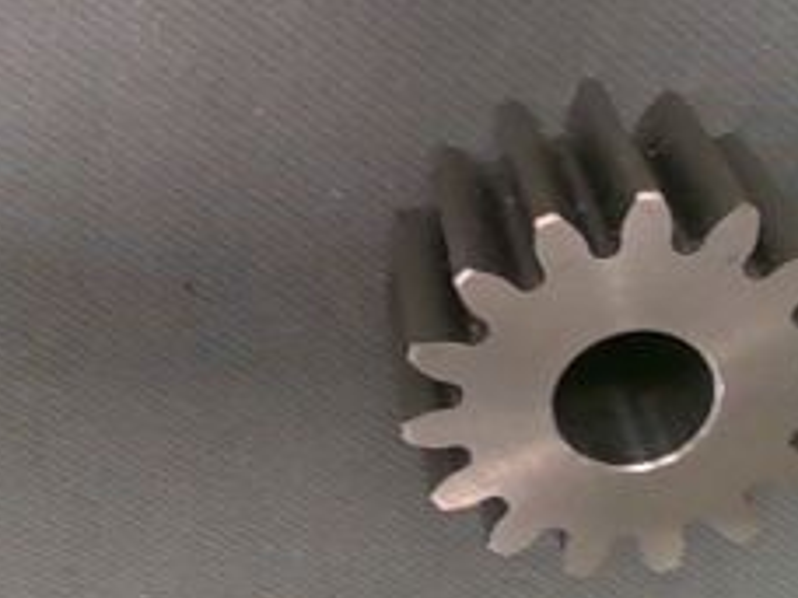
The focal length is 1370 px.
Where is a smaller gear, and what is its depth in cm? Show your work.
Position in the image: (624, 382)
Edges: (468, 155), (745, 537)
Apparent span = √((745 - 468)² + (537 - 155)²) = 472 px
Actual span ≈ 4.5 cm
Distance = focal length · actual span / apparent span = 1370 · 4.5 / 472 = 13.1 cm
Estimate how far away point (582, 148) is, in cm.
13.3
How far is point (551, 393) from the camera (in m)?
0.12
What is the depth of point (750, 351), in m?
0.12
